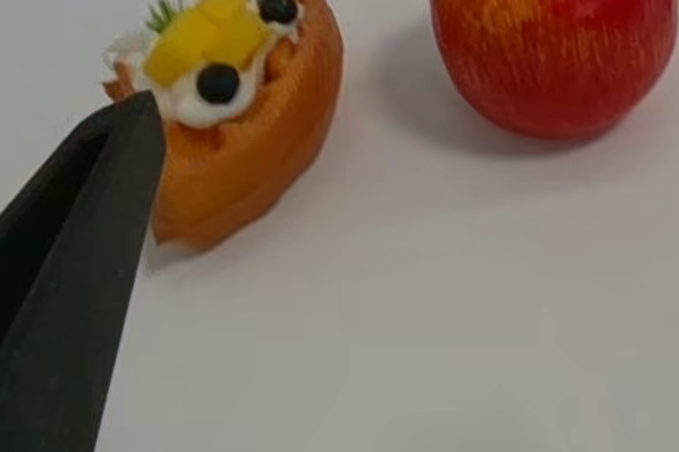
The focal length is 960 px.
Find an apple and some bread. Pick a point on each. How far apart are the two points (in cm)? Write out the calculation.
Apple: pixel (551, 6), depth ≈ 27.2 cm
Bread: pixel (234, 104), depth ≈ 29.0 cm
Gap in the image plane ≈ 9.8 cm
Depth gap = 29.0 − 27.2 = 1.8 cm
Straight-line distance = √(gap in the image plane² + depth gap²) = √(9.8² + 1.8²) = 10.0 cm
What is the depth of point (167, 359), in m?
0.277
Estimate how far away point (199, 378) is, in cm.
27.2
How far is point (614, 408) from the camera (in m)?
0.250
